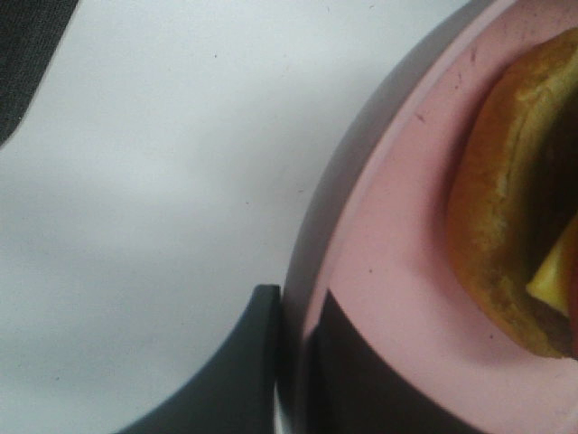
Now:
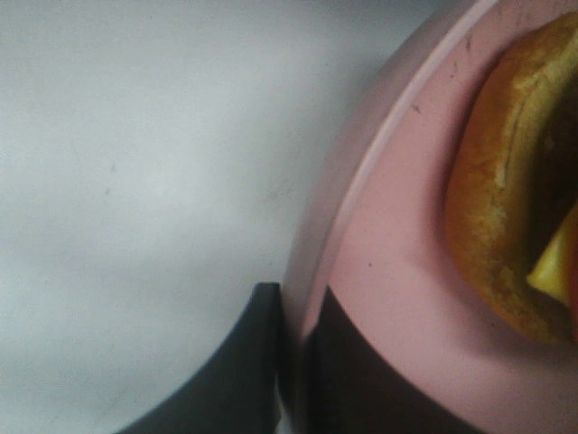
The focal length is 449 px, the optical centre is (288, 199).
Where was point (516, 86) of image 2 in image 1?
moved
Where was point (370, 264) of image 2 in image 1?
moved
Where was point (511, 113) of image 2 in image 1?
moved
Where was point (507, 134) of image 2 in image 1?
moved
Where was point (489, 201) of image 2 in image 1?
moved
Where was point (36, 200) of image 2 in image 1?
hidden
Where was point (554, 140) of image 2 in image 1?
moved
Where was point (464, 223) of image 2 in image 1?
moved
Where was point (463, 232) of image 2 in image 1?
moved
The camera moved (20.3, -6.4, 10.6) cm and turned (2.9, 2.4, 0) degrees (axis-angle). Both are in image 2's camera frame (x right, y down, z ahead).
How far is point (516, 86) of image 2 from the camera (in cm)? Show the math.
Same point in image 1: it moved, so can't triangulate
Depth by eye: about 11.0 cm
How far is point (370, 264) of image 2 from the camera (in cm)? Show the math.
Same point in image 1: it moved, so can't triangulate
Depth by eye: about 11.4 cm
